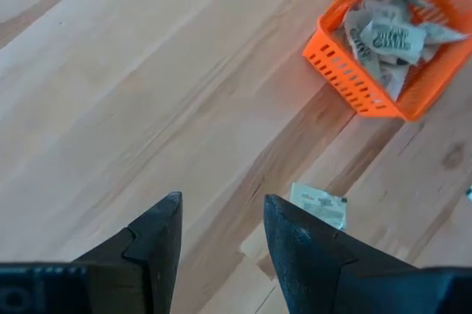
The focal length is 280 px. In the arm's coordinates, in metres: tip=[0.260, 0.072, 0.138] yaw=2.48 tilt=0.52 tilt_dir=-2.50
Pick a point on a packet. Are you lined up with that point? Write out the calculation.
Packet: at (394, 38)
Going straight down, the gripper lands at: (188, 205)
Offset right in the image ~ 0.174 m
Offset up in the image ~ 0.144 m
Image right, in the arm's axes = (cos(yaw), sin(yaw)) = (cos(2.48), sin(2.48)) = (-0.789, 0.614)
Image up, in the arm's axes = (-sin(yaw), cos(yaw)) = (-0.614, -0.789)
Move = offset right * image right + offset up * image up = 0.174 * (-0.789, 0.614) + 0.144 * (-0.614, -0.789) = (-0.226, -0.007) m
Target = tip + move = (0.260, 0.072) + (-0.226, -0.007) = (0.034, 0.065) m
Length of the move = sqrt((-0.226)**2 + (-0.007)**2) = 0.226 m
Lined up (within 0.02 m)? 0.226 >= 0.02, so no
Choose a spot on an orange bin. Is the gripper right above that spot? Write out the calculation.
Orange bin: at (440, 72)
Going straight down, the gripper lands at: (188, 205)
Offset right in the image ~ 0.210 m
Offset up in the image ~ 0.113 m
Image right, in the arm's axes = (cos(yaw), sin(yaw)) = (cos(2.48), sin(2.48)) = (-0.789, 0.614)
Image up, in the arm's axes = (-sin(yaw), cos(yaw)) = (-0.614, -0.789)
Move = offset right * image right + offset up * image up = 0.210 * (-0.789, 0.614) + 0.113 * (-0.614, -0.789) = (-0.235, 0.040) m
Target = tip + move = (0.260, 0.072) + (-0.235, 0.040) = (0.025, 0.112) m
Length of the move = sqrt((-0.235)**2 + 0.040**2) = 0.238 m
Lined up (within 0.02 m)? 0.238 >= 0.02, so no
